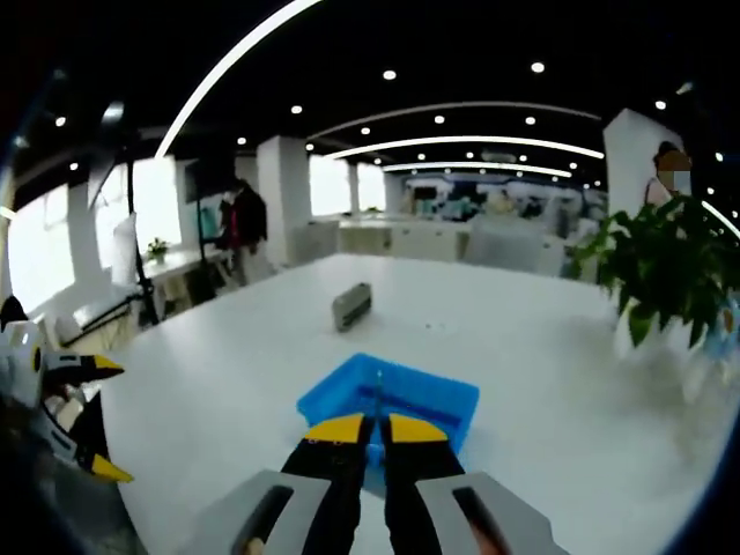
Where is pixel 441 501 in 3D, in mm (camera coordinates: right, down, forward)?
(17, 51, 43)

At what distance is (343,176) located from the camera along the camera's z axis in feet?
17.863

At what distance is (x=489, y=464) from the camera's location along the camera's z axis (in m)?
0.193

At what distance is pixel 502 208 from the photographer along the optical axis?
181.66 inches

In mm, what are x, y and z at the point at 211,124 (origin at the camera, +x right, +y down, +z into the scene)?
(-2497, -2639, 2435)

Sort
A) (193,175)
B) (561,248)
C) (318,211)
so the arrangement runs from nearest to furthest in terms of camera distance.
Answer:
1. (193,175)
2. (561,248)
3. (318,211)

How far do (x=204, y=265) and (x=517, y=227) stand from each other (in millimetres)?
2298

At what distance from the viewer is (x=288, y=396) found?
316mm

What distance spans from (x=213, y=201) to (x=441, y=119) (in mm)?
3832

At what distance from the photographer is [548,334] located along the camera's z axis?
0.415m

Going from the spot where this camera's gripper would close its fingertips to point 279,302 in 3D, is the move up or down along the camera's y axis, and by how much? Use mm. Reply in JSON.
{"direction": "up", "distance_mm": 43}

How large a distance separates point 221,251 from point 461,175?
5.130 m

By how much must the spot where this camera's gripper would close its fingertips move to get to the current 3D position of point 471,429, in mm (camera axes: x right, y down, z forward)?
(112, 97, 119)

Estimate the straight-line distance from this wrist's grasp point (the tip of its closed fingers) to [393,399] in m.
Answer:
0.190

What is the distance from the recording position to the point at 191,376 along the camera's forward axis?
0.336 metres

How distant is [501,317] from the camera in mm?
510

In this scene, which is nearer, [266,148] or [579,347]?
[579,347]

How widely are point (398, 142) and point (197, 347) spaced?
5207mm

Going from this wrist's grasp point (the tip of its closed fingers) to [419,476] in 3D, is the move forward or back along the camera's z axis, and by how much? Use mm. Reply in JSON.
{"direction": "back", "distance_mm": 70}

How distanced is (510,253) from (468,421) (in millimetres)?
1499

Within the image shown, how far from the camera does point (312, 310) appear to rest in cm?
59.6

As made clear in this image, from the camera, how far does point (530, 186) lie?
168.93 inches

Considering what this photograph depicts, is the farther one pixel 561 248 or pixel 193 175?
pixel 561 248

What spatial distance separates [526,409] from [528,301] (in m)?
0.418

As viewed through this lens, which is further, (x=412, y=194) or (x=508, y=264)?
(x=412, y=194)

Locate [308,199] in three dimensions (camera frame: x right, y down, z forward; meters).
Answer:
(-1.223, -1.804, 4.225)

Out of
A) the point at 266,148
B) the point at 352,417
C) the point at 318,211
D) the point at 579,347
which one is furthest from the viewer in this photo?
the point at 318,211
